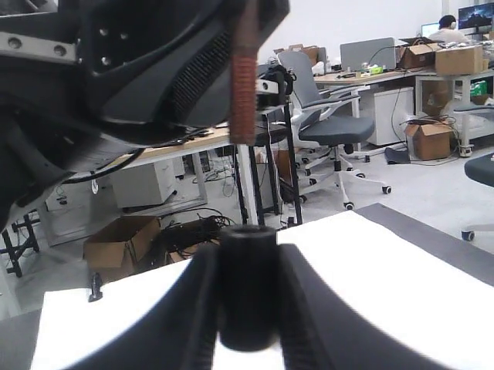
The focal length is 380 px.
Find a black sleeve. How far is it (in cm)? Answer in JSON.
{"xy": [248, 304], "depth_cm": 10.4}
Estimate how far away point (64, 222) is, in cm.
310.2
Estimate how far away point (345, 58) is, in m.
3.56
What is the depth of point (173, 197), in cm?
315.9
